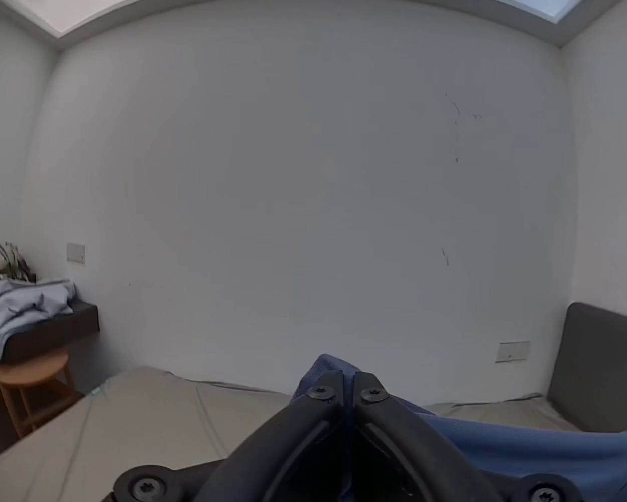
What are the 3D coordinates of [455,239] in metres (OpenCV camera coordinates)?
(0.544, -0.042, 1.006)

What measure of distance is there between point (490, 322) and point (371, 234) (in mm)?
628

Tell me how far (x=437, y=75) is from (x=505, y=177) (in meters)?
0.52

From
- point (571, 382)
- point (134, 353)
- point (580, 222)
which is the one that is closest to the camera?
point (571, 382)

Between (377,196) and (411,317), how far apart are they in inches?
19.15

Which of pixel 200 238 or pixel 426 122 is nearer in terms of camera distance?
pixel 426 122

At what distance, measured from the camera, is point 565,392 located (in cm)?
79.3

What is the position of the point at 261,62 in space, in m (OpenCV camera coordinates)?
(-0.249, -0.811, 1.060)

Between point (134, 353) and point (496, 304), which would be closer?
point (496, 304)

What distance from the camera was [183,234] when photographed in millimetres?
1132

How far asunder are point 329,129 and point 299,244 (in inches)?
17.98

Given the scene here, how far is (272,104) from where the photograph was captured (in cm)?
106.3

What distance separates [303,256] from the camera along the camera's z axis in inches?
42.43

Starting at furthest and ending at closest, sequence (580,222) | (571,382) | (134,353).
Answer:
(134,353) > (580,222) > (571,382)

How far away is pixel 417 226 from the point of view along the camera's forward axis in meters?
1.02

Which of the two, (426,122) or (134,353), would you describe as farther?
(134,353)

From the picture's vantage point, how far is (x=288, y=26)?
103.8 centimetres

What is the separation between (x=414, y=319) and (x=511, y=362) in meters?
0.53

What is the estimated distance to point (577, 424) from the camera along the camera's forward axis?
663 millimetres

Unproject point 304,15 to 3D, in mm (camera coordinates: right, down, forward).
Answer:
(-82, -1078, 1026)

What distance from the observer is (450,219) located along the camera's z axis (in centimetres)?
100.5

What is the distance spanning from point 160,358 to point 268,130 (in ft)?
3.67

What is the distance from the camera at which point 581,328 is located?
0.78 metres
